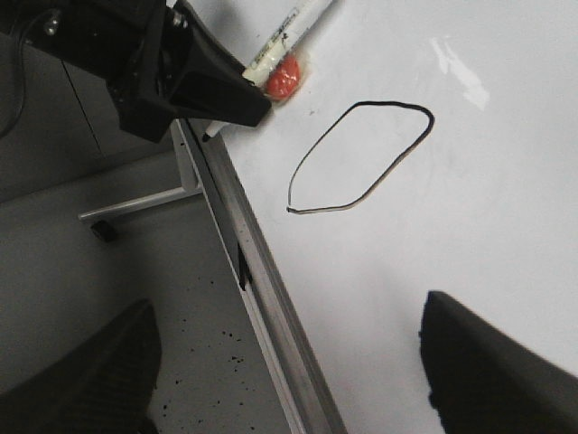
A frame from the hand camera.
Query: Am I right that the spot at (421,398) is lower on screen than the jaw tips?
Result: Yes.
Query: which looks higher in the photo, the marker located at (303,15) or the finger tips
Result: The marker located at (303,15).
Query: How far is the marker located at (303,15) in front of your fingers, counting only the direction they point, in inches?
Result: 7.4 inches.
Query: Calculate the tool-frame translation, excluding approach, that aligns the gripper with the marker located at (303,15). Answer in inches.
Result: Right: 0.3 inches, up: 3.3 inches.
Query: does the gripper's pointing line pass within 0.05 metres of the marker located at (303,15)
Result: No.
